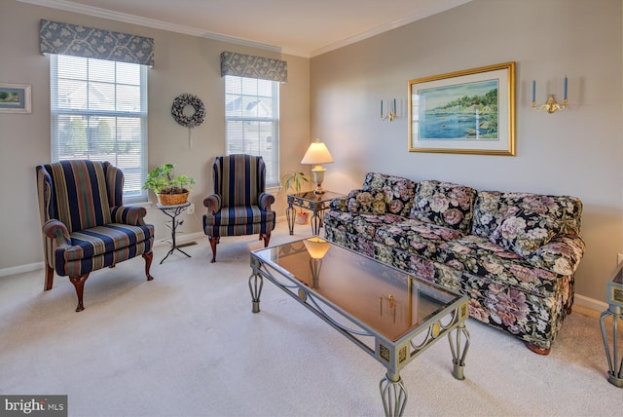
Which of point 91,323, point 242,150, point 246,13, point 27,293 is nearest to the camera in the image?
point 91,323

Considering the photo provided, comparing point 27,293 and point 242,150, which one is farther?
point 242,150

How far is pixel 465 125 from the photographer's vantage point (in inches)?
128

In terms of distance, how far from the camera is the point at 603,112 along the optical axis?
2.45 meters

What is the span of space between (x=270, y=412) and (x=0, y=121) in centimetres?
346

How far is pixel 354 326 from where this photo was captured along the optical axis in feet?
7.71

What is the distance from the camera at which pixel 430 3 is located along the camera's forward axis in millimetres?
3285

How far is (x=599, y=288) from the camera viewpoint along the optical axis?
8.46ft

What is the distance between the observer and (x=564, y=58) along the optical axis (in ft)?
8.50

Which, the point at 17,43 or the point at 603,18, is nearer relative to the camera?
the point at 603,18

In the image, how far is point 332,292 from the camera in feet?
6.43

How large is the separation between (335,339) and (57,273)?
2073 mm

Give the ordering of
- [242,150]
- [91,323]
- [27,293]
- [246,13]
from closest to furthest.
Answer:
[91,323]
[27,293]
[246,13]
[242,150]

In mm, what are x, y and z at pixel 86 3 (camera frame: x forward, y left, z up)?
(3301, 2170, 1973)

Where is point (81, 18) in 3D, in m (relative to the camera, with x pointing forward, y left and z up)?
(3.38, 2.27, 1.88)

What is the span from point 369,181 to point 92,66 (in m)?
3.14

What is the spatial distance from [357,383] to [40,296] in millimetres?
2627

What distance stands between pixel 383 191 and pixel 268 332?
2039 mm

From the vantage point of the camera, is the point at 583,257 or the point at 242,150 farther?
the point at 242,150

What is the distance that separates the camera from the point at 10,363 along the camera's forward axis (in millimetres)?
1932

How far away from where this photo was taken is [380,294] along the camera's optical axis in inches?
77.6

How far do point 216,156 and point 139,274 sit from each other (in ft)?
5.94

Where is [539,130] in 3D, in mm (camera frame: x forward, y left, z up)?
(2768, -1843, 633)
